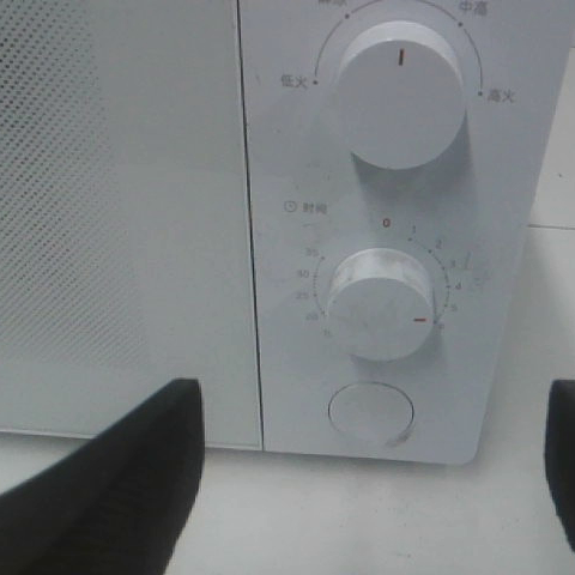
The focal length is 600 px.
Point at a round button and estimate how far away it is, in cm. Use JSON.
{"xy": [371, 413], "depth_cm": 25.1}
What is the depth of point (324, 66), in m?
0.174
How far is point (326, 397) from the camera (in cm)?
24.7
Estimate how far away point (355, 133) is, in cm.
16.8
